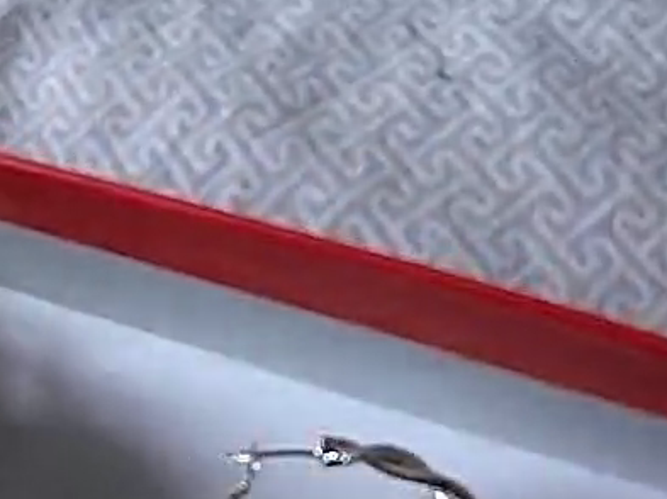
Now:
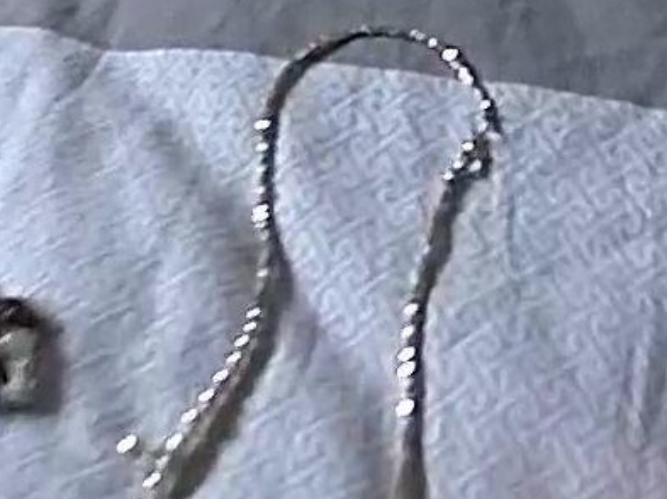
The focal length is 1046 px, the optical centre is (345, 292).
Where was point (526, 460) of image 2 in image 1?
out of view
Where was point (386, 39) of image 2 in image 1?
out of view
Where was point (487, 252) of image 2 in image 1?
out of view
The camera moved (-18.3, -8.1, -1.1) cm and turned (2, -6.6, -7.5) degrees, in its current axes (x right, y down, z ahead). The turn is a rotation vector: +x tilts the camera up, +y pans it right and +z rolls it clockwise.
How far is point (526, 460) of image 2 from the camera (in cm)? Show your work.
In image 1: out of view, so can't triangulate
Depth ≈ 21.2 cm
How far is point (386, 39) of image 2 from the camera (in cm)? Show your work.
In image 1: out of view, so can't triangulate
Depth ≈ 28.0 cm
